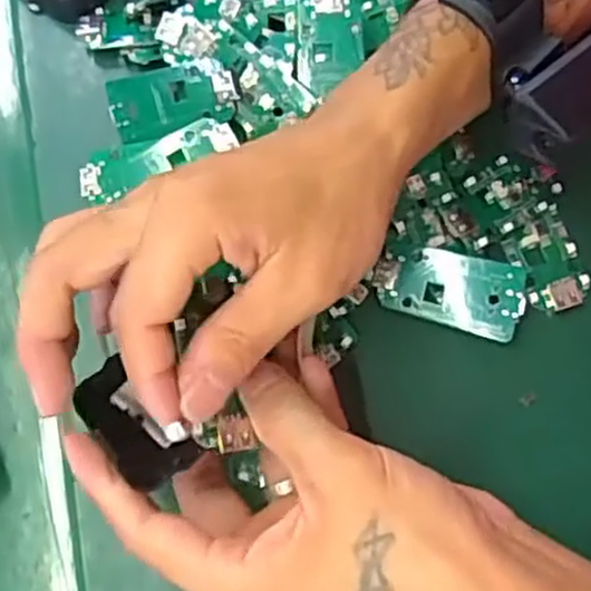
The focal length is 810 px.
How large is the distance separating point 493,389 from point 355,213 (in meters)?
0.129

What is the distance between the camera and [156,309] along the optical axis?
0.844 ft

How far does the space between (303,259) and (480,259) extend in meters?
0.108

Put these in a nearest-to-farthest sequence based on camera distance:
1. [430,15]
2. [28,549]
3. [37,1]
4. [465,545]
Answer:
[465,545]
[430,15]
[28,549]
[37,1]

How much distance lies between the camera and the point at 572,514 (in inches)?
13.32

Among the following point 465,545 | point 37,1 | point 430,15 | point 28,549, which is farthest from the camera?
point 37,1

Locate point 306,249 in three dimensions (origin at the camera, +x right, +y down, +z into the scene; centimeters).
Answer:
(0.4, -1.6, 26.7)

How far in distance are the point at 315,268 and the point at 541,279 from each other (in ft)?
0.451

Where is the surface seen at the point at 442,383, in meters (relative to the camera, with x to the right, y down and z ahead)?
(0.065, 0.038, 0.364)

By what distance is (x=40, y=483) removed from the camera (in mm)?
349

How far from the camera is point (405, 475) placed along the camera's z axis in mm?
262

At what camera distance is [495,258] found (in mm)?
352

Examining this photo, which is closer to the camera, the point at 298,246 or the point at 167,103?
the point at 298,246

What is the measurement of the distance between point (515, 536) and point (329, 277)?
0.337 feet

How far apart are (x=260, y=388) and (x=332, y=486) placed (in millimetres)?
49

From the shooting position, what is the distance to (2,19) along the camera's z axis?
412 mm

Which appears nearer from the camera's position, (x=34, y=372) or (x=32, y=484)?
(x=34, y=372)

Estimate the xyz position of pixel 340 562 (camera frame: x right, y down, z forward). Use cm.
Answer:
(1.4, 8.0, 25.6)

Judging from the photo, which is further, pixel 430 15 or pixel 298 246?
pixel 430 15

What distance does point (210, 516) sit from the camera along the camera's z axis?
12.04 inches

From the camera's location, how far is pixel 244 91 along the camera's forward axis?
0.358 m

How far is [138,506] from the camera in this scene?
0.277 meters

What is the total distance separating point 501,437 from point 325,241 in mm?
142
